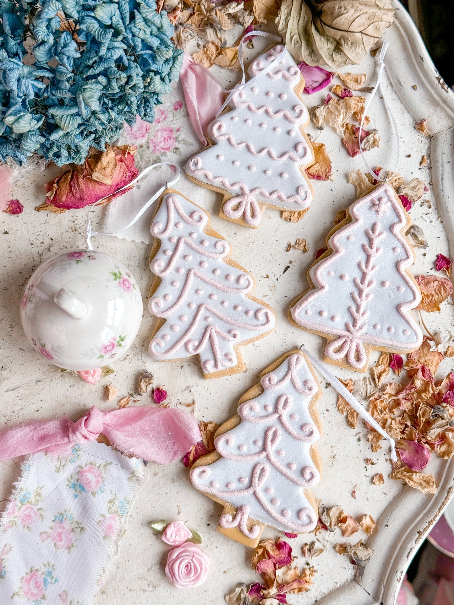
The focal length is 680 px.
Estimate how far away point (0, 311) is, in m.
0.317
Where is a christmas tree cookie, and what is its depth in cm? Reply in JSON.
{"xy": [267, 454], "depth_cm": 30.7}
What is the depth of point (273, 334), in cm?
32.1
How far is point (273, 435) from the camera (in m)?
0.309
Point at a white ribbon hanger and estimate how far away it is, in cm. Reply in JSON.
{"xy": [350, 400], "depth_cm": 31.4}
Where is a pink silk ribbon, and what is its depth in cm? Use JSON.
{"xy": [200, 95], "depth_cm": 32.8}
